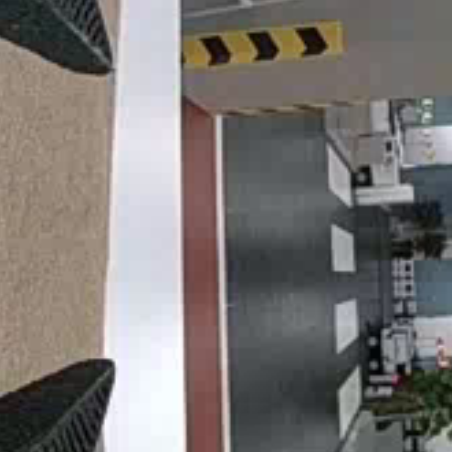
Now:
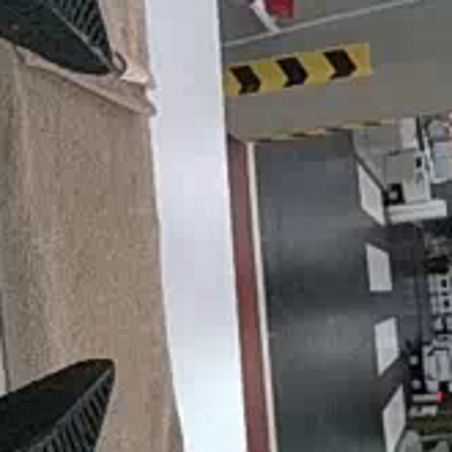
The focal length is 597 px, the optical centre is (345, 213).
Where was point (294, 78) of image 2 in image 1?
[265, 52]
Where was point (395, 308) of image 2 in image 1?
[357, 289]
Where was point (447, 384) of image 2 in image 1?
[404, 367]
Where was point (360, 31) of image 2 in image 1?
[333, 10]
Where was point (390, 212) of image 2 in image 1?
[357, 194]
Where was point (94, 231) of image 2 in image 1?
[33, 183]
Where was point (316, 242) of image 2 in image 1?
[280, 219]
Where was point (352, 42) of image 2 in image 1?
[324, 20]
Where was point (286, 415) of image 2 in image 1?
[240, 388]
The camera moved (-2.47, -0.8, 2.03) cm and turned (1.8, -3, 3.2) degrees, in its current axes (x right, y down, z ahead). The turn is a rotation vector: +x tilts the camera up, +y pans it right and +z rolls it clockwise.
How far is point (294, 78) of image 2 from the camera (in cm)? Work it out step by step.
Same point in image 1: (265, 52)
Lens distortion: small
Without the rotation = (265, 52) rotated by (-1.8, 3, -3.2) degrees = (289, 77)
Parallax in x = 289 - 294 = -5 px, too small to triangulate
Depth ~ 229.1 cm
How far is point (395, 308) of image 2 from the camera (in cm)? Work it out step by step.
Same point in image 1: (357, 289)
Lens distortion: small
Without the rotation = (357, 289) rotated by (-1.8, 3, -3.2) degrees = (393, 307)
Parallax in x = 393 - 395 = -2 px, too small to triangulate
Depth ~ 810.1 cm
